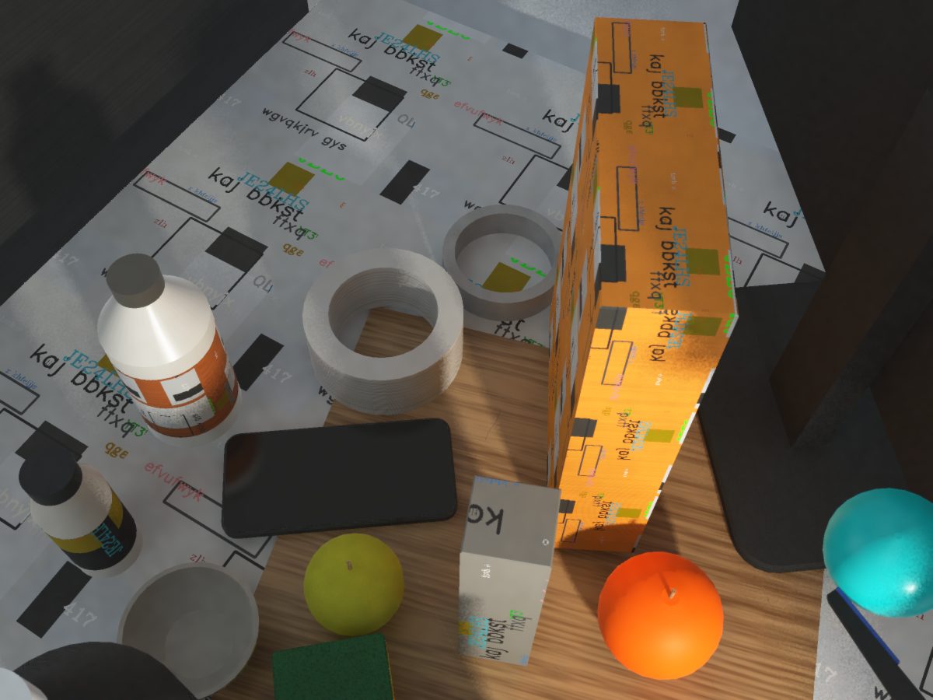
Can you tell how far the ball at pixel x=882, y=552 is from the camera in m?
0.306 m.
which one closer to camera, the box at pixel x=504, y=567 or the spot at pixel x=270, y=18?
The box at pixel x=504, y=567.
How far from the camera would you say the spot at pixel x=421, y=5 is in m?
1.028 m.
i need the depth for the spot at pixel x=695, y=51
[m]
0.477 m.
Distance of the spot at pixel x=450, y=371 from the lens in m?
0.673 m.
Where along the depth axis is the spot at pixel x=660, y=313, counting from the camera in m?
0.394 m.
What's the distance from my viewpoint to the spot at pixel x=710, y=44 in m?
0.873 m.
